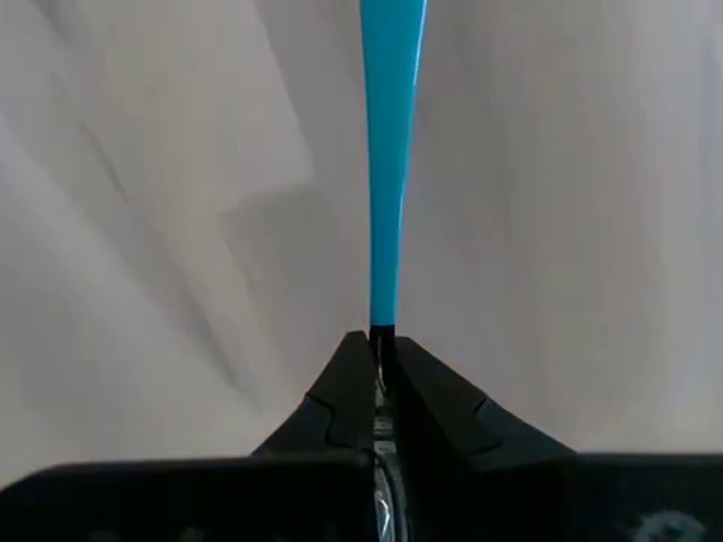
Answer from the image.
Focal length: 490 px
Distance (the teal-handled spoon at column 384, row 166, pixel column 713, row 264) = 4.8 in.
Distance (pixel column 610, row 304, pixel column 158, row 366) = 5.9 in.
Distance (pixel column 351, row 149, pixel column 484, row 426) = 3.6 in.
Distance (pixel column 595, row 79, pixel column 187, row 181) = 4.5 in.
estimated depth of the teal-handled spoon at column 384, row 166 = 3.2 in.
